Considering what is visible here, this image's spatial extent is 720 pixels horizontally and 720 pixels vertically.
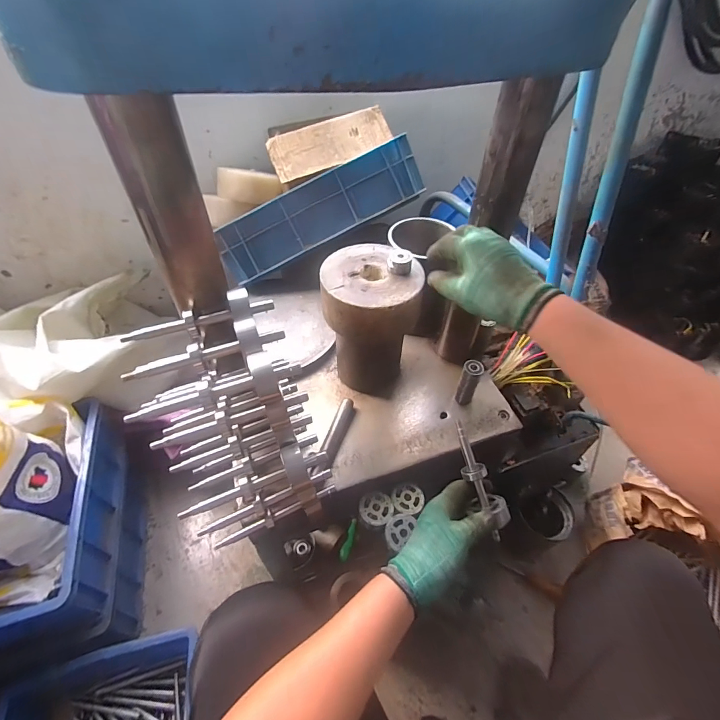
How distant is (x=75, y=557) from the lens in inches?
26.28

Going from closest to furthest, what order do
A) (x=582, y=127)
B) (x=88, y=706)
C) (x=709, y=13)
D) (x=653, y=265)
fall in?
1. (x=582, y=127)
2. (x=88, y=706)
3. (x=709, y=13)
4. (x=653, y=265)

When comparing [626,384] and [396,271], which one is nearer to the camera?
[626,384]

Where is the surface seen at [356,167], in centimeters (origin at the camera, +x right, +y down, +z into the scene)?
(-0.5, -37.5, 73.0)

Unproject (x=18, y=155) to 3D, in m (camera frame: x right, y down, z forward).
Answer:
(-0.687, -0.416, 0.788)

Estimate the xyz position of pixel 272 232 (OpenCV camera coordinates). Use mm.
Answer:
(-171, -255, 760)

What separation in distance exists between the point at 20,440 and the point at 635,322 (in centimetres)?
174.4

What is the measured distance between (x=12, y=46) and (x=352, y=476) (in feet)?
1.780

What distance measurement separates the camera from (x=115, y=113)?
0.999 feet

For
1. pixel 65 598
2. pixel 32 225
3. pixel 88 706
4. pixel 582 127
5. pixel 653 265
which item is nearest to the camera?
pixel 582 127

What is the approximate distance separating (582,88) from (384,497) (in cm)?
65.0

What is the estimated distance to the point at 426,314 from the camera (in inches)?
29.20

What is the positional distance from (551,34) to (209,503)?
588 mm

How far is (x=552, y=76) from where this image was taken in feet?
1.269

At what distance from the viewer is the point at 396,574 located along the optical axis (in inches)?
16.56

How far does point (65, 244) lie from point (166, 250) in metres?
0.744

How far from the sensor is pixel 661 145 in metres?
1.320

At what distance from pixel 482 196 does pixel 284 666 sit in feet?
1.864

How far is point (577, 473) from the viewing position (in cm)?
100.9

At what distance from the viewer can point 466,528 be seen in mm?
445

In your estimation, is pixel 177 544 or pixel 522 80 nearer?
pixel 522 80

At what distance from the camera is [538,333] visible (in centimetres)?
38.9

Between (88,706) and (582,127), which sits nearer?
(582,127)
